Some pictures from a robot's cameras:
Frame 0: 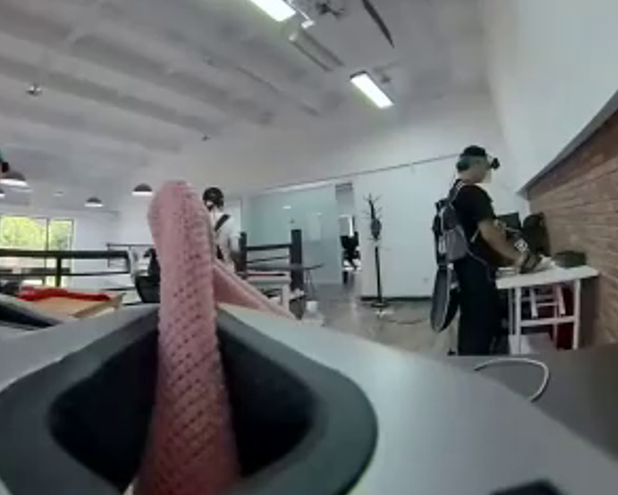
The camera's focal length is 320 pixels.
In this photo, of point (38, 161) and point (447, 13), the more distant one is point (38, 161).
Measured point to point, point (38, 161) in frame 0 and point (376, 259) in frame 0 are 6.36 metres apart.
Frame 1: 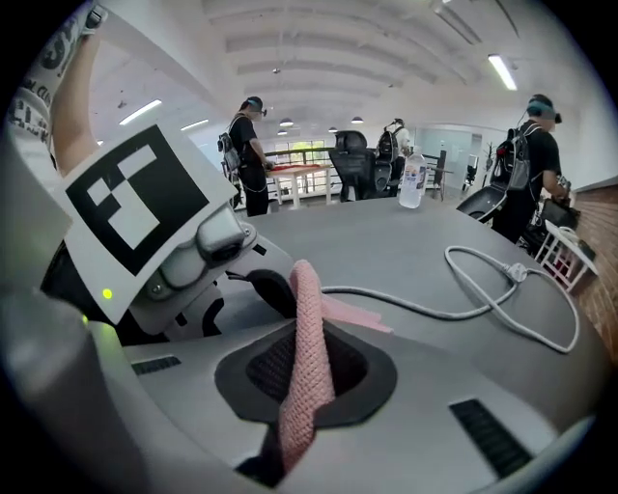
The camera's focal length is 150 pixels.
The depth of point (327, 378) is 0.06 metres.
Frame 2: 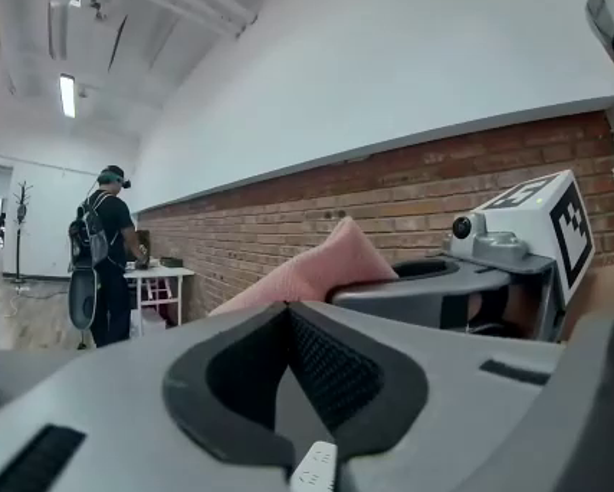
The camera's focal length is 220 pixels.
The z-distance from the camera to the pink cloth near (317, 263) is 0.12 metres.
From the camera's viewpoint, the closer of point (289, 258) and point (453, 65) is point (453, 65).
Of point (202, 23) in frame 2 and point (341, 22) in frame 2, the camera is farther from point (202, 23) in frame 2.
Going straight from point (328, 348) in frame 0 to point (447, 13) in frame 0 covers 4.06 metres.
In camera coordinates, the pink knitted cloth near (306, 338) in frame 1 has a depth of 0.08 metres.
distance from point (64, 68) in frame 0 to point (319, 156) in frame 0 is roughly 4.64 metres
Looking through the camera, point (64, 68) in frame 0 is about 2.89 metres away.
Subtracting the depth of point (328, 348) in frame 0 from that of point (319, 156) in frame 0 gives 5.86 metres.
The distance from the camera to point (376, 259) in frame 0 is 5.87 metres.
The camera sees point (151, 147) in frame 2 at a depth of 2.73 metres.
